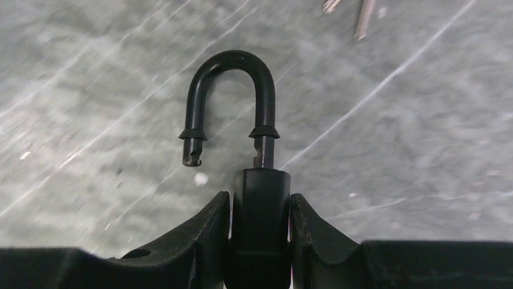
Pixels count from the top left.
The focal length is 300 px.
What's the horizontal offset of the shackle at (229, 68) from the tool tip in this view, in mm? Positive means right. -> -14
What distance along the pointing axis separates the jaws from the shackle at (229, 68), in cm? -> 3.8
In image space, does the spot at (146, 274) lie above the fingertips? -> no
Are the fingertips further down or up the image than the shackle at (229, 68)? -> down
